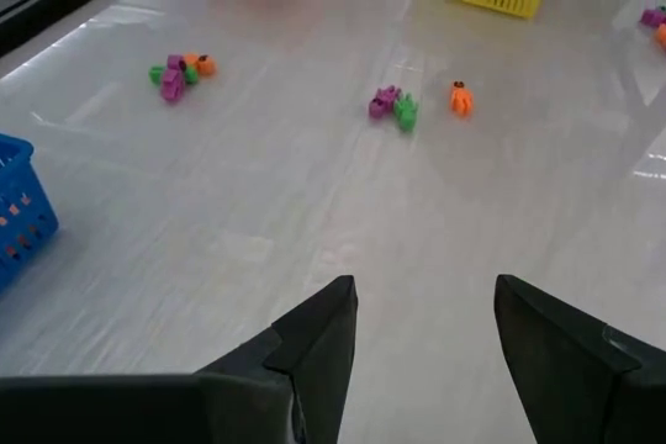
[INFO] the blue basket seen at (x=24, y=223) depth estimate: 19.4 centimetres.
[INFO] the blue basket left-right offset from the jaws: Left by 18.9 centimetres.
